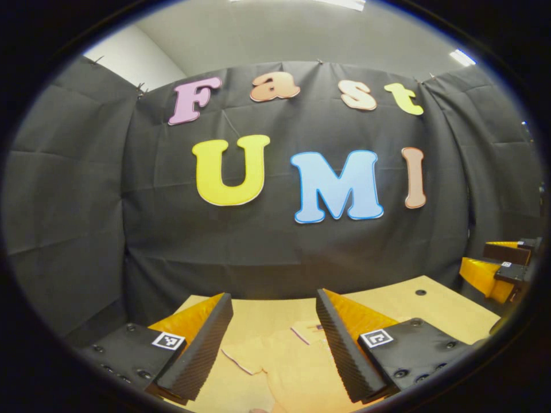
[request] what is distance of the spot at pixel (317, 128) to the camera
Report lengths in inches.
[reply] 31.7 inches
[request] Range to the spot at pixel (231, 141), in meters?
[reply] 0.861 meters
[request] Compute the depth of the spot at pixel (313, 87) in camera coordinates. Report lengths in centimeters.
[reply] 84.0 centimeters
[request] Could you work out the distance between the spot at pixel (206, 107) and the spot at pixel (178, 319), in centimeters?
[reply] 118.8 centimeters
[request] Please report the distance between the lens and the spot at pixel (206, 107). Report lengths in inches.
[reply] 36.0 inches
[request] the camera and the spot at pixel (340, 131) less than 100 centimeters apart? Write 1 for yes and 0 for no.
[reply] 1
